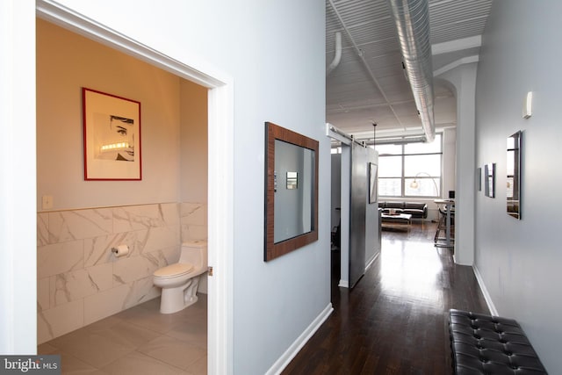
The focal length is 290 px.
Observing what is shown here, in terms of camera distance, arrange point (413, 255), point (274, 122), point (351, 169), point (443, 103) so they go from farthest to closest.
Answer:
point (443, 103), point (413, 255), point (351, 169), point (274, 122)

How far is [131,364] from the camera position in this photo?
7.54 ft

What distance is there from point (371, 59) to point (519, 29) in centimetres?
250

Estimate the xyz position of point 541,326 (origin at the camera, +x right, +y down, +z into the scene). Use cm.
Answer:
(158, 84, 178)

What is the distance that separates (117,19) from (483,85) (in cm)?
470

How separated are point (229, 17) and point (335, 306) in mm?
3114

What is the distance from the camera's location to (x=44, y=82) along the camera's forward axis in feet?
8.54

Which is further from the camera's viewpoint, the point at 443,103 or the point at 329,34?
the point at 443,103

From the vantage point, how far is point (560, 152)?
154 centimetres

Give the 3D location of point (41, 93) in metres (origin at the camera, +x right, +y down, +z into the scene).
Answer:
(-2.10, -0.82, 2.58)

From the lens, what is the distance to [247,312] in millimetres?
1906

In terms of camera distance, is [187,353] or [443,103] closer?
[187,353]

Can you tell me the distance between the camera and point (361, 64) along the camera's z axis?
489 centimetres

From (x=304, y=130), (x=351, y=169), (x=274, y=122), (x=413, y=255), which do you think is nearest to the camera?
(x=274, y=122)

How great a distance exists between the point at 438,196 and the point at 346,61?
318 inches

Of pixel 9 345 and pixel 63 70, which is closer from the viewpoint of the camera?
pixel 9 345

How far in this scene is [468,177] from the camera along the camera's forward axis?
5.07 metres

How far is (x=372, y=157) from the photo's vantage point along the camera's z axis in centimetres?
517

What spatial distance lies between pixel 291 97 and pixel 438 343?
8.36 ft

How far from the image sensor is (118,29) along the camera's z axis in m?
1.14

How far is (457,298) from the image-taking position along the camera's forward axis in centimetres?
371

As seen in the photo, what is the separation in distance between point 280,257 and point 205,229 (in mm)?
1746

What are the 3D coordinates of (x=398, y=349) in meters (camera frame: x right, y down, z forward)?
(1.02, 1.41, 2.55)
